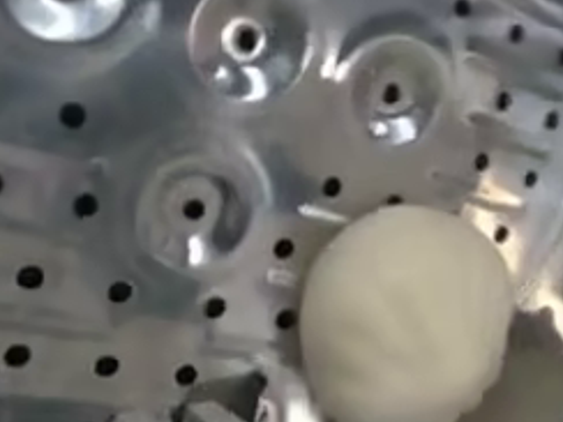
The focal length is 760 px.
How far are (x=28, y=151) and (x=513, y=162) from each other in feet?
0.523

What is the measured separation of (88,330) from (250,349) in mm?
61

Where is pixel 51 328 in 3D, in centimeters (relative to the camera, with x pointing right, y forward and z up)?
(-6.3, 22.3, -3.3)

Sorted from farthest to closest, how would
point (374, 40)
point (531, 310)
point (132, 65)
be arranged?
1. point (531, 310)
2. point (374, 40)
3. point (132, 65)

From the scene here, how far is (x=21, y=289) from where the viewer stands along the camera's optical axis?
218mm

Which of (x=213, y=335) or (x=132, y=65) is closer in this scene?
(x=132, y=65)

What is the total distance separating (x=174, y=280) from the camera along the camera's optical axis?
0.765ft

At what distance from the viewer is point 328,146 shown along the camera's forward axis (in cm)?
23.9

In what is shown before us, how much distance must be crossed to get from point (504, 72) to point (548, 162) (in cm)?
3.9

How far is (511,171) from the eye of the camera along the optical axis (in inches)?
10.50

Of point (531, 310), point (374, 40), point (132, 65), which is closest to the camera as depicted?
point (132, 65)

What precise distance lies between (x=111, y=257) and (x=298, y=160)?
6.2 cm

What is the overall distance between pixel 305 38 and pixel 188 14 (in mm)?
35

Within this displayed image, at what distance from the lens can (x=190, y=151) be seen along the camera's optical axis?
225 mm

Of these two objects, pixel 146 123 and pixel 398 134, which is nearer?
pixel 146 123

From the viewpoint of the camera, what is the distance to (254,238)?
0.239 m

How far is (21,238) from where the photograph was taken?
21.4 cm

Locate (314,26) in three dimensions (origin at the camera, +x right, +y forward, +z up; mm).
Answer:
(11, 228, 55)

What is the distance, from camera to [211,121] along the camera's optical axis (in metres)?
0.225

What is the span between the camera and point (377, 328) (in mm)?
241

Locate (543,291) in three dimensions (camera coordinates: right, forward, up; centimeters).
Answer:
(9.6, 27.0, -3.0)

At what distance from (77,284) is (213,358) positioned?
6.1 cm

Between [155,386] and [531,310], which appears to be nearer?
[155,386]
